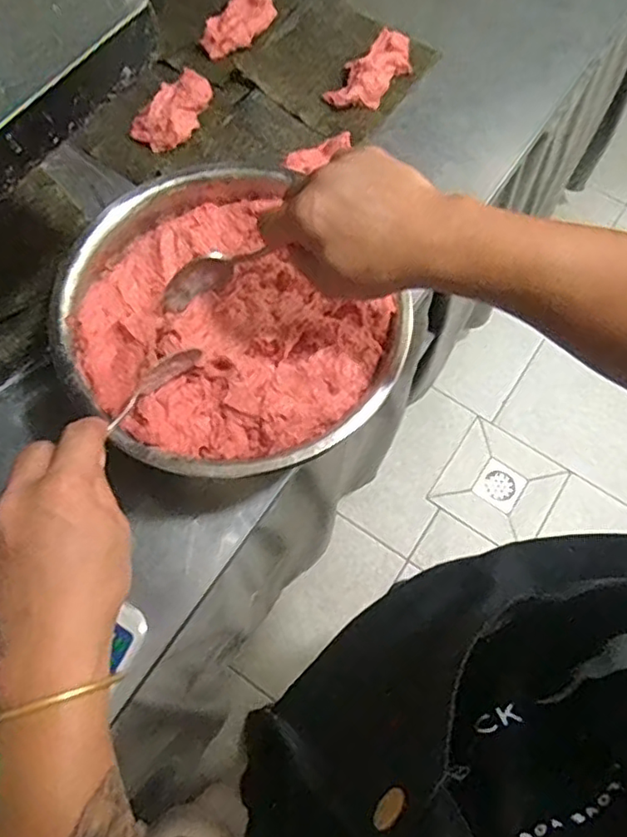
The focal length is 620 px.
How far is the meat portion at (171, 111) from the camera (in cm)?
71.7
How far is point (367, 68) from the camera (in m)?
0.735
